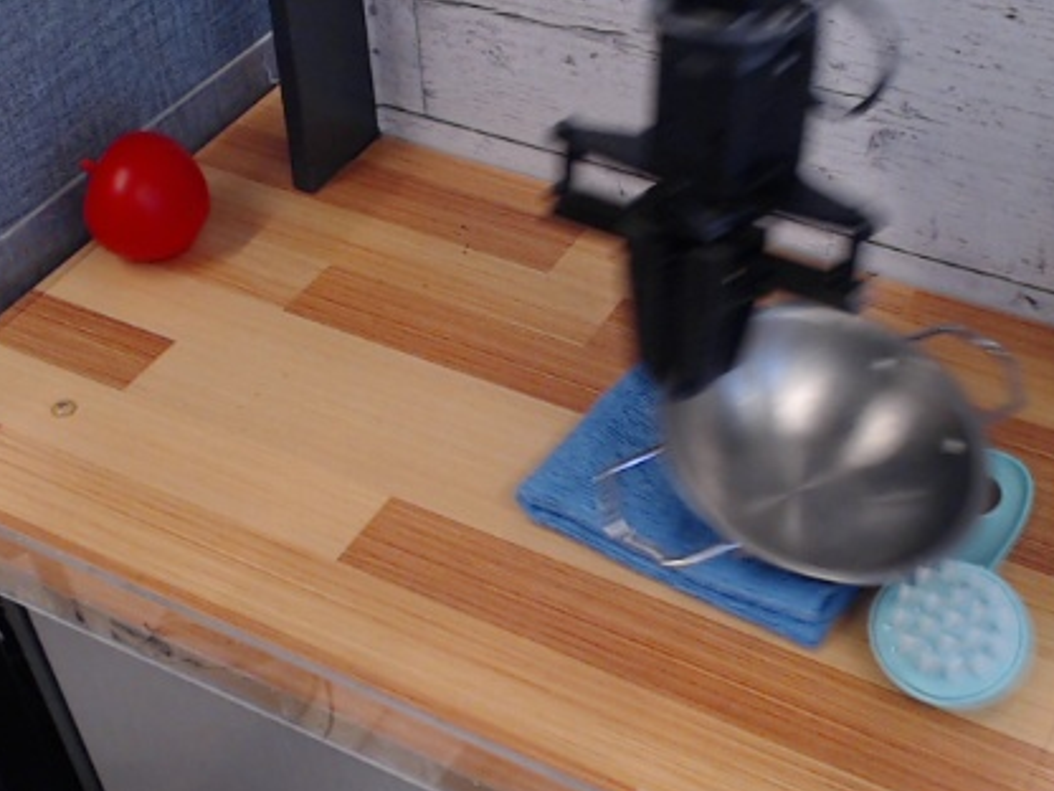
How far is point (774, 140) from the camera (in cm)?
42.6
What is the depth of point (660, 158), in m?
0.425
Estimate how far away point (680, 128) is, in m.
0.417
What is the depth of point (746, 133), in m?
0.410
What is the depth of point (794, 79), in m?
0.423
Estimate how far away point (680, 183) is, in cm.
42.2
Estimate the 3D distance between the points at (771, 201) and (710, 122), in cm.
2.6
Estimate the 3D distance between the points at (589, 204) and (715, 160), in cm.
5.3
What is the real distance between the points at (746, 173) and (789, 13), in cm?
4.3
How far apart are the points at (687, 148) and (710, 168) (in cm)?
0.9
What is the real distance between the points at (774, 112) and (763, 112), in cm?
0.6
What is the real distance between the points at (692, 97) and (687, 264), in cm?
5.2
